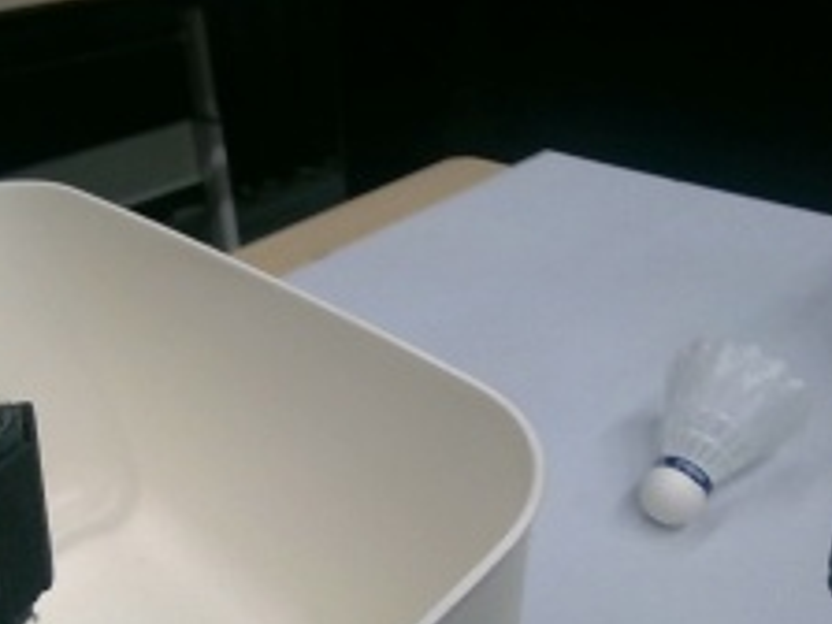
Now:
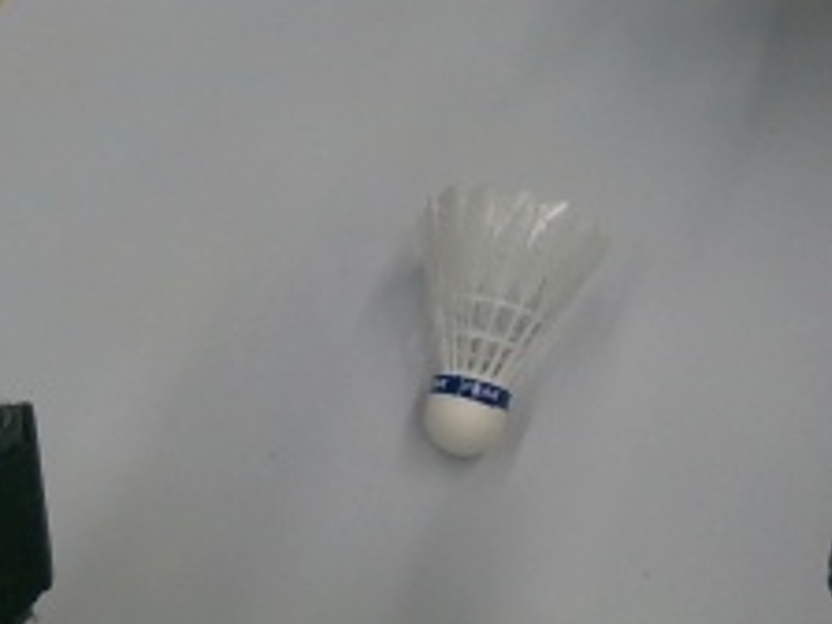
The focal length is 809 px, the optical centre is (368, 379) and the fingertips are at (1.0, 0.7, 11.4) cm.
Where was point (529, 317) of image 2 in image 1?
[739, 434]
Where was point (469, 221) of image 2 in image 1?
[709, 358]
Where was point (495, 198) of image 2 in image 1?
[732, 345]
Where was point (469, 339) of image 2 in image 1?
[691, 436]
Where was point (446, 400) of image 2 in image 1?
[665, 473]
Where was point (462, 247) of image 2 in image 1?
[700, 375]
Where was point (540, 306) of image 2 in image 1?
[750, 431]
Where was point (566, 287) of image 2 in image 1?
[773, 433]
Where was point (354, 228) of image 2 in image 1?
[608, 388]
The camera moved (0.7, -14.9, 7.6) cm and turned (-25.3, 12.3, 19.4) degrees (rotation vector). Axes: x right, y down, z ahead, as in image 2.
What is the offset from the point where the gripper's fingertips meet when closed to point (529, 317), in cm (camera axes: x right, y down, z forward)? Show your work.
Same point in image 1: (739, 434)
Lens distortion: small
With the camera's turn undone = (739, 434) rotated by (25.3, -12.3, -19.4) degrees = (507, -28)
Shift in y = -28 - 317 = -345 px
Pixels from centre = -28 - 379 = -407 px
Depth = (focal length · move down - pixels from centre · move ahead) / shift = (809 · (-14.9) - (-407) · 7.6) / (-345) = (-12054.1 - (-3093.2)) / (-345) = -8960.9 / (-345) = 26.0 cm
Right of the camera = (x - centre x) · depth / focal length = (529 - 368) · 26.0 / 809 = 5.2 cm
Down from the camera = (y - centre y) · depth / focal length = (317 - 379) · 26.0 / 809 = -2.0 cm
Offset = (right, down, depth) - fingertips = (5.2, -2.0, 26.0) - (1.0, 0.7, 11.4) = (4.2, -2.7, 14.6) cm
Would closing now pinch that exact spot? no
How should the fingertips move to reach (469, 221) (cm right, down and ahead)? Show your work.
Same point in image 1: (709, 358)
Lens distortion: small
With the camera's turn undone = (709, 358) rotated by (25.3, -12.3, -19.4) degrees = (461, -107)
Shift in y = -107 - 221 = -328 px
Pixels from centre = -107 - 379 = -486 px
Depth = (focal length · move down - pixels from centre · move ahead) / shift = (809 · (-14.9) - (-486) · 7.6) / (-328) = (-12054.1 - (-3693.6)) / (-328) = -8360.5 / (-328) = 25.5 cm
Right of the camera = (x - centre x) · depth / focal length = (469 - 368) · 25.5 / 809 = 3.2 cm
Down from the camera = (y - centre y) · depth / focal length = (221 - 379) · 25.5 / 809 = -5.0 cm
Offset = (right, down, depth) - fingertips = (3.2, -5.0, 25.5) - (1.0, 0.7, 11.4) = (2.2, -5.7, 14.1) cm
Would closing now pinch that exact spot? no
